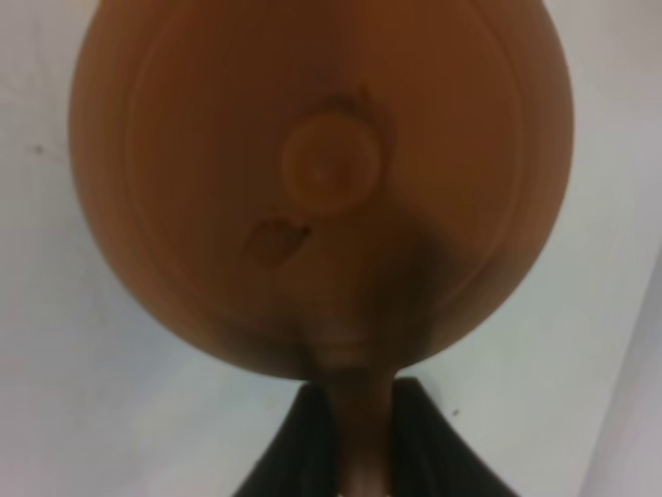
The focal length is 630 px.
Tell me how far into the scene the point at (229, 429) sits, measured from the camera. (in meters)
0.266
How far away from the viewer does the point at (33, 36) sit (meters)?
0.158
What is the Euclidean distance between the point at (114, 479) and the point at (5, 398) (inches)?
2.4
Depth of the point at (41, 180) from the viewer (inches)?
6.9
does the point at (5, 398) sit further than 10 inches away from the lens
Nope.
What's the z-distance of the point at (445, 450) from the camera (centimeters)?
8.8
